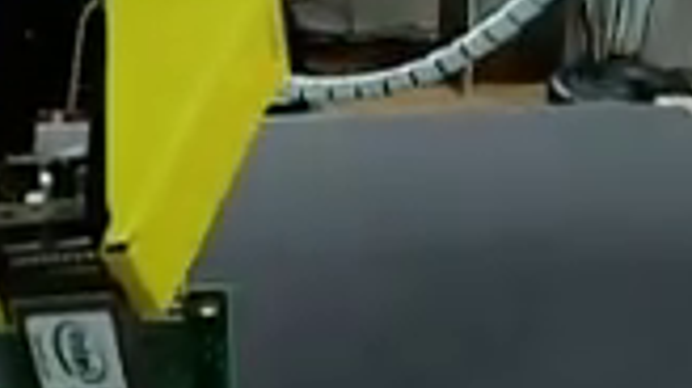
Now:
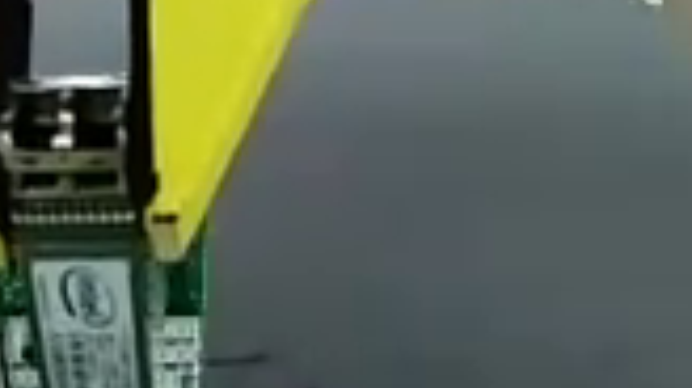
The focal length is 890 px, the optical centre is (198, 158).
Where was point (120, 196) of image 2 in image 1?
moved
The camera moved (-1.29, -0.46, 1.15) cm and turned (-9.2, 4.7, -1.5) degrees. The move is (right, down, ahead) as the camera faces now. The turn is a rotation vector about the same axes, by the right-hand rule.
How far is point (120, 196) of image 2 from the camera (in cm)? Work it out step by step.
Match in image 1: it moved, so can't triangulate
Estimated depth: about 11.0 cm
